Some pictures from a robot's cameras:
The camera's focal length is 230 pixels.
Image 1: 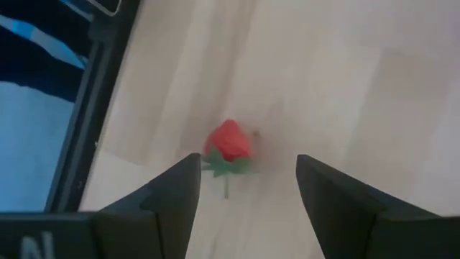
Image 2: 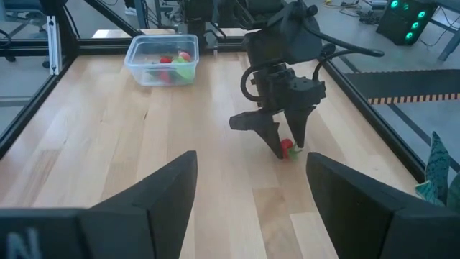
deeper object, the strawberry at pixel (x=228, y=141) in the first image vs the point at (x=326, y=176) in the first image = strawberry at pixel (x=228, y=141) in the first image
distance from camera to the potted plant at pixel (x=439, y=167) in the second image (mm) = 213
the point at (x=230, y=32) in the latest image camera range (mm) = 834
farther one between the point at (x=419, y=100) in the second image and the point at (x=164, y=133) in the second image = point at (x=419, y=100) in the second image
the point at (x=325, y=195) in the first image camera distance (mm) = 81
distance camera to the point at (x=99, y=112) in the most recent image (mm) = 506
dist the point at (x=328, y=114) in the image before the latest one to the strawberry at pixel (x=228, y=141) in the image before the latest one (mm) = 75
